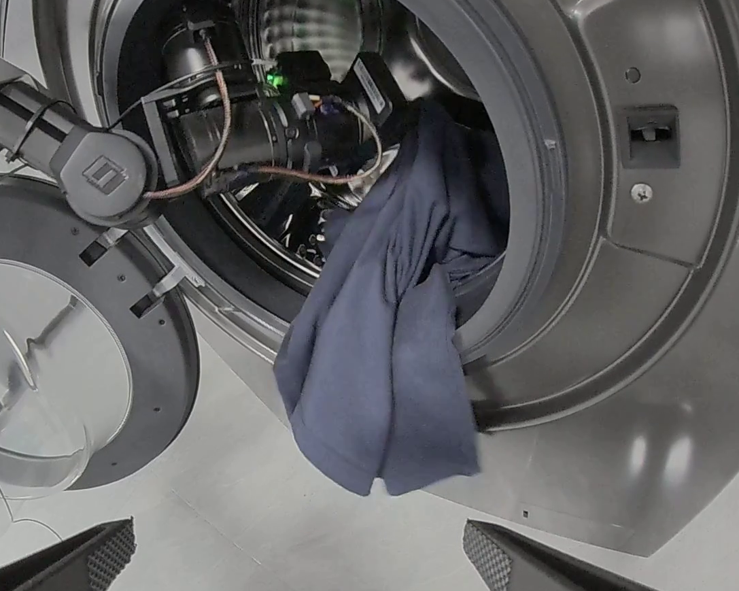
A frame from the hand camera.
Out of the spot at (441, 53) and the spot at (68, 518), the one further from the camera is the spot at (68, 518).
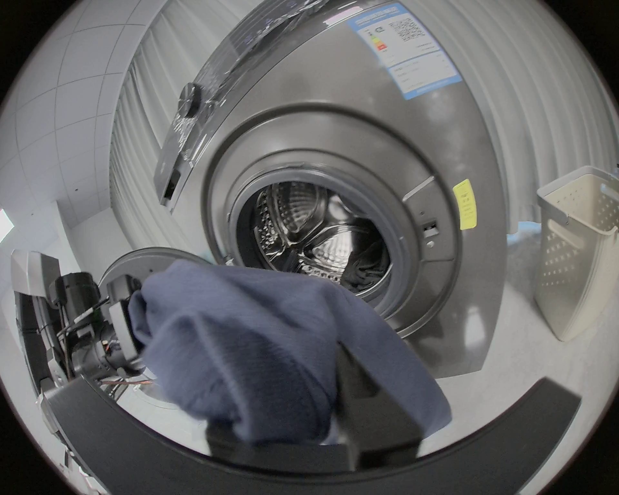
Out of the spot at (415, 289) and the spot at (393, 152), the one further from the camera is the spot at (415, 289).
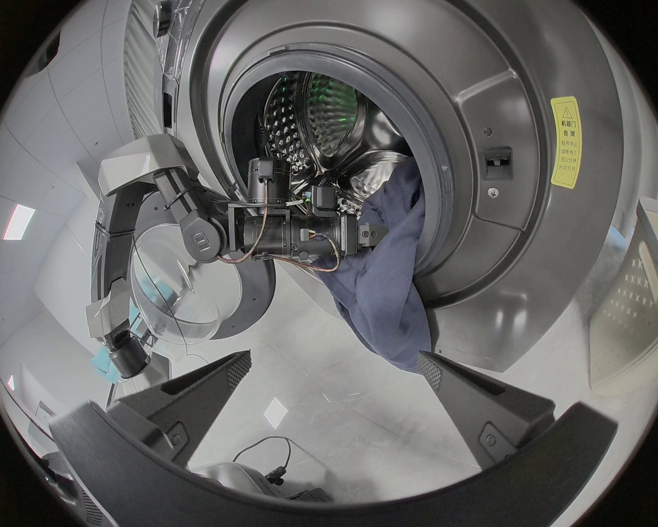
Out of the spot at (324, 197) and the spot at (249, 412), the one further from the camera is the spot at (249, 412).
